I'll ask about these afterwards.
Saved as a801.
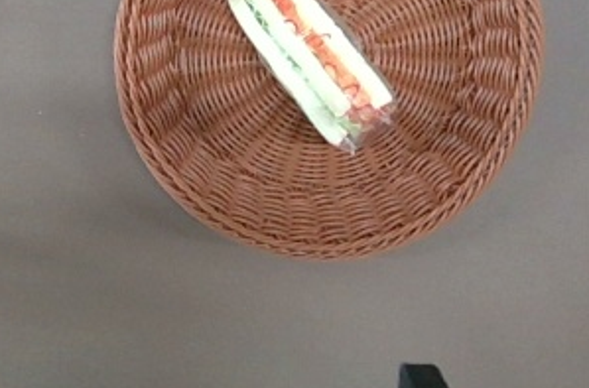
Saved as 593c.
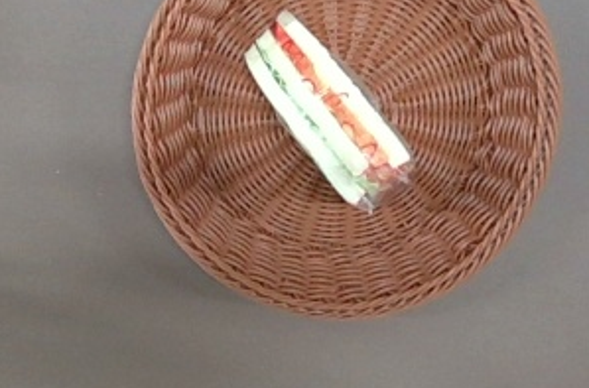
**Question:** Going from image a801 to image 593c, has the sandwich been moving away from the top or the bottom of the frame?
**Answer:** the top

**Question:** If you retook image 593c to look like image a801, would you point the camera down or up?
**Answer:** down

